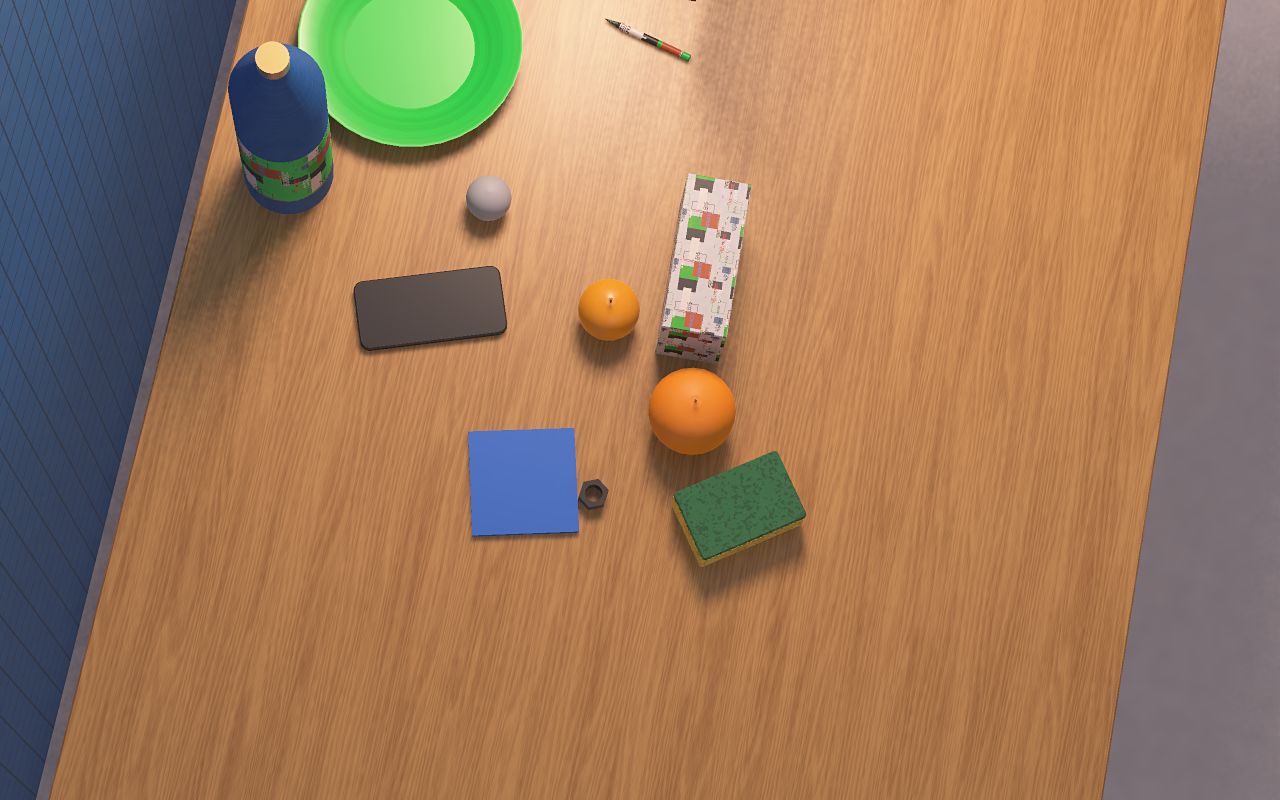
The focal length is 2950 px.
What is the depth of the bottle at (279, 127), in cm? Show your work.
Actual size ≈ 8.6 cm
Opposite edges: (236, 136), (328, 118)
Size in the image = √((328 − 236)² + (136 − 118)²) = 94 px
Depth = focal length × actual size ÷ size in the image = 2950 × 8.6 ÷ 94 = 269.9 cm
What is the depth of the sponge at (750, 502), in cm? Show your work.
Actual size ≈ 11.4 cm
Opposite edges: (684, 531), (792, 485)
Size in the image = √((792 − 684)² + (531 − 485)²) = 117 px
Depth = focal length × actual size ÷ size in the image = 2950 × 11.4 ÷ 117 = 287.4 cm
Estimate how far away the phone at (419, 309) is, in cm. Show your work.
Actual size ≈ 14.3 cm
Opposite edges: (357, 317), (503, 299)
Size in the image = √((503 − 357)² + (317 − 299)²) = 147 px
Depth = focal length × actual size ÷ size in the image = 2950 × 14.3 ÷ 147 = 287.0 cm
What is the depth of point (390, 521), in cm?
282.4
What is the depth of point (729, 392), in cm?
282.0
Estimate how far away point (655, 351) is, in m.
2.876
